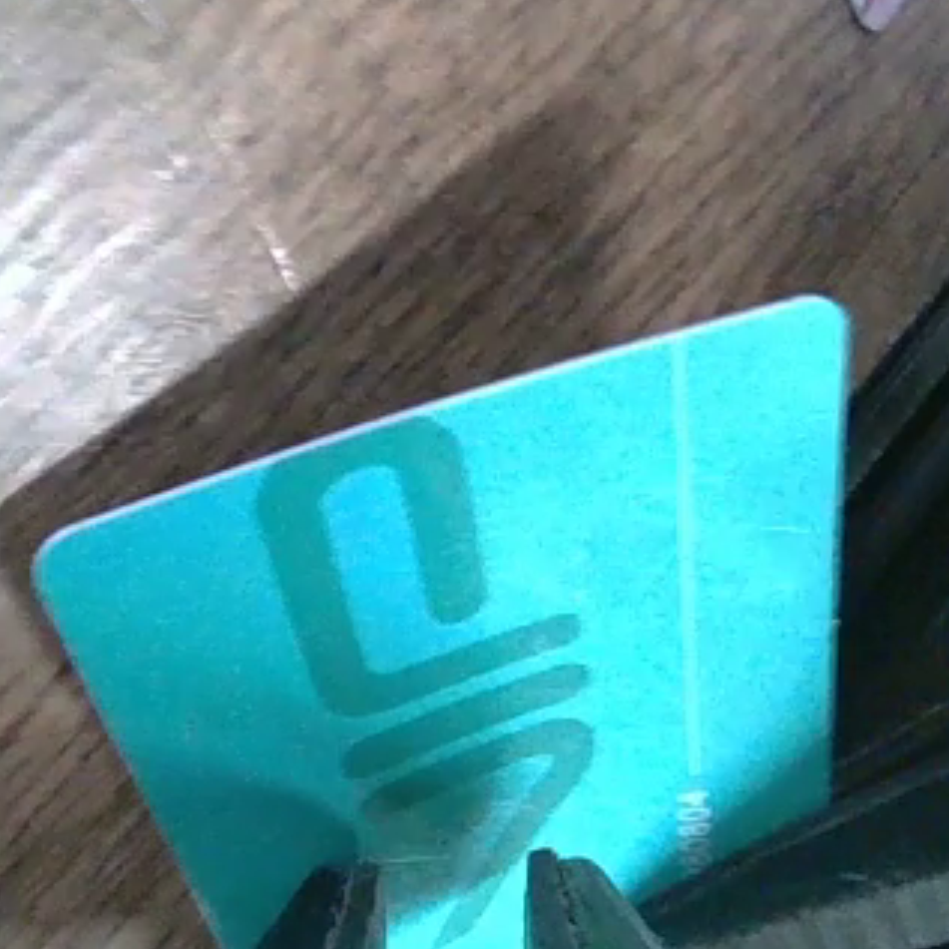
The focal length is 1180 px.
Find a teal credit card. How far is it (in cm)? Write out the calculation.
Location: (474, 630)
Opposite edges: (176, 859), (831, 626)
Size in the image = √((831 - 176)² + (859 - 626)²) = 695 px
Real size ≈ 5.4 cm
Depth = focal length × real size / size in the image = 1180 × 5.4 / 695 = 9.2 cm
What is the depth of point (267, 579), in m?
0.077
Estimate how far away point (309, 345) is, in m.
0.081
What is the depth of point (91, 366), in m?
0.071
